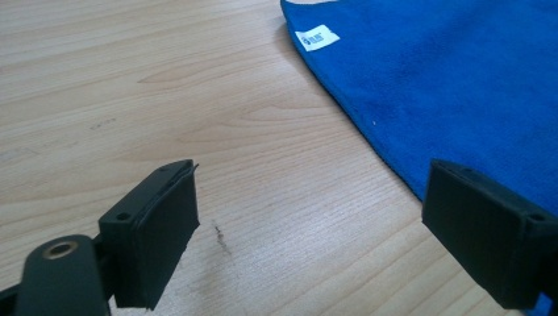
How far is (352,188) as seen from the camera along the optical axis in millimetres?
159

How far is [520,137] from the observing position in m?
0.187

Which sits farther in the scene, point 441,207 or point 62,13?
point 62,13

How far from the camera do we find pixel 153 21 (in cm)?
22.0

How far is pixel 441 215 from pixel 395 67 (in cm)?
15.1

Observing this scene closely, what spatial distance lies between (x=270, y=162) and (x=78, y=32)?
17.6cm

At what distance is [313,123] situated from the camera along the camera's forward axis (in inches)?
7.11

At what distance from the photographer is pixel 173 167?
0.091 metres

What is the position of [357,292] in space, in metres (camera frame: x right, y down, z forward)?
(0.036, 0.062, 0.130)

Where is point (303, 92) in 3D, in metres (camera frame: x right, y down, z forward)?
(0.017, -0.044, 0.194)

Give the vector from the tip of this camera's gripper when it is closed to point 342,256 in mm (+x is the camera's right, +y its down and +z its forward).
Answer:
(21, 42, 26)

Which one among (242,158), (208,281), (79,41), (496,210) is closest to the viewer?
(496,210)

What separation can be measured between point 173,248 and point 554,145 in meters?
0.237

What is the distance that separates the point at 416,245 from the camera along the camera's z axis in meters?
0.145

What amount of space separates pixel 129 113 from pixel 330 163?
0.125m

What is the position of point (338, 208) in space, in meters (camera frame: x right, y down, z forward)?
(0.032, 0.027, 0.151)

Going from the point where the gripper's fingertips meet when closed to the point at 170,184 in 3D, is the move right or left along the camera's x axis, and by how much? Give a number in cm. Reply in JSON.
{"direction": "left", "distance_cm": 4.1}

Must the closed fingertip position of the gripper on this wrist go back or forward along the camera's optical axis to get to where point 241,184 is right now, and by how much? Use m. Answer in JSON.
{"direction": "forward", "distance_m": 0.041}

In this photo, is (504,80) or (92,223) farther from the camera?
(504,80)

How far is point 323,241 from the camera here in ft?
0.465

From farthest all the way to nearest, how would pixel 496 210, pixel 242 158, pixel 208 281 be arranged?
pixel 242 158
pixel 208 281
pixel 496 210

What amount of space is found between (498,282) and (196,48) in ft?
0.694

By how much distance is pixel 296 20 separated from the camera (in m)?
0.228

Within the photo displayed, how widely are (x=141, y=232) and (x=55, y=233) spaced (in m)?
0.101

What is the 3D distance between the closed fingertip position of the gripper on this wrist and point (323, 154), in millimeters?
59

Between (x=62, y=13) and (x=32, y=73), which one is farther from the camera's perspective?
(x=62, y=13)

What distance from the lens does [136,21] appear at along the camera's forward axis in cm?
21.8
